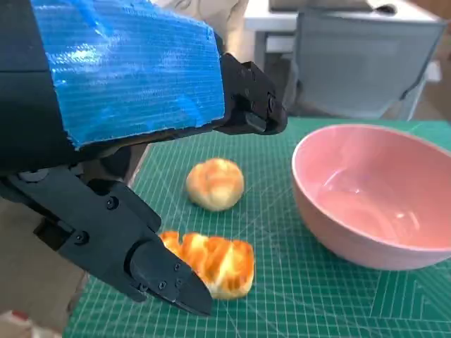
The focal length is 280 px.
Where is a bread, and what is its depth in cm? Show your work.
Location: (215, 181)
Opposite edges: (186, 184), (244, 184)
Apparent size = 244 - 186 = 58 px
True size ~ 7.8 cm
Depth = focal length * true size / apparent size = 280 * 7.8 / 58 = 37.7 cm
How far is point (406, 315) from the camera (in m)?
0.268
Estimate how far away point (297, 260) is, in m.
0.316
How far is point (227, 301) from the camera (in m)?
0.281
